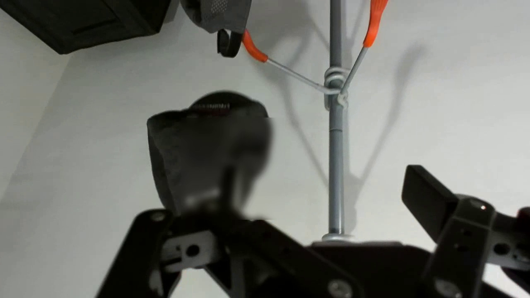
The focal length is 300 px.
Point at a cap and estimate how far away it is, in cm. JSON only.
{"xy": [207, 153], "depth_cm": 29.0}
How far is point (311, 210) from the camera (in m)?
0.724
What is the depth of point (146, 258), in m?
0.087
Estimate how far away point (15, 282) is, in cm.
95.4
